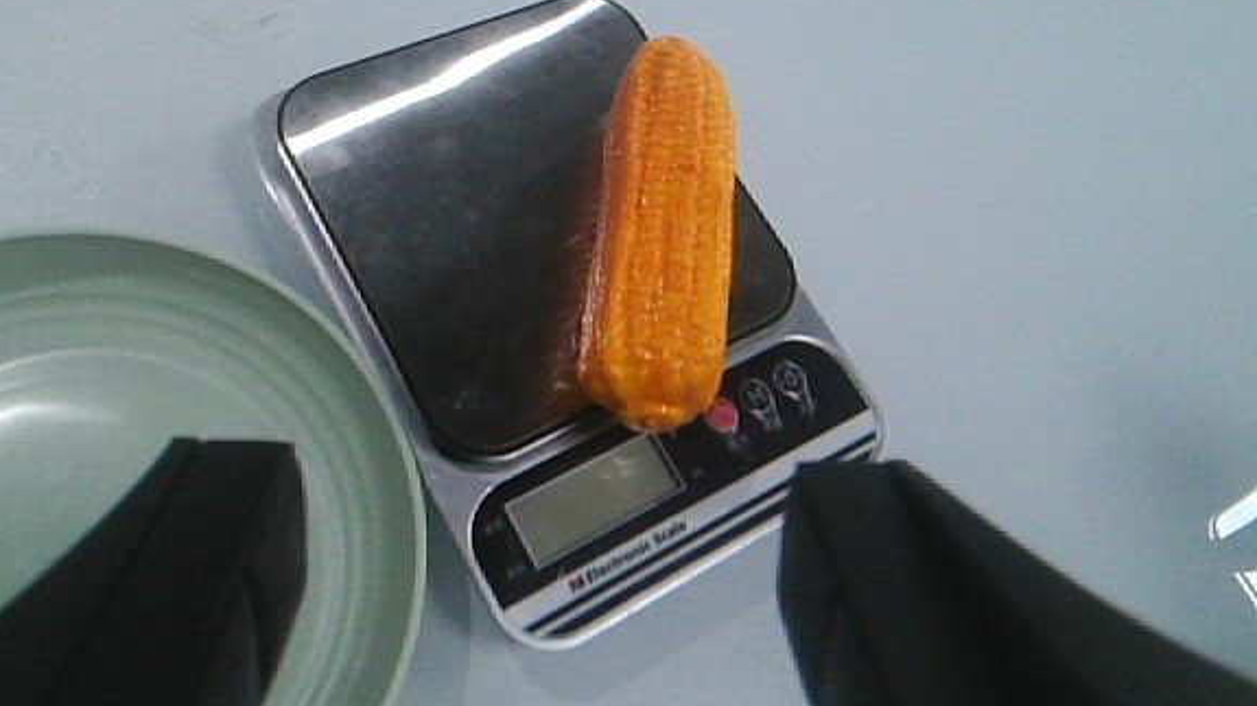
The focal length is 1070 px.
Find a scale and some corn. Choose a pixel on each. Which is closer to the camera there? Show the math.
Scale: at (433, 167), depth ≈ 34.7 cm
Corn: at (652, 355), depth ≈ 29.3 cm
Depths: 29.3 < 34.7
Answer: corn
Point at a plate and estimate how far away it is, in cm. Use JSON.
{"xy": [29, 366], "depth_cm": 32.3}
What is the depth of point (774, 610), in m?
0.348
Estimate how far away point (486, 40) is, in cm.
37.3
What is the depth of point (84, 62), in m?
0.382
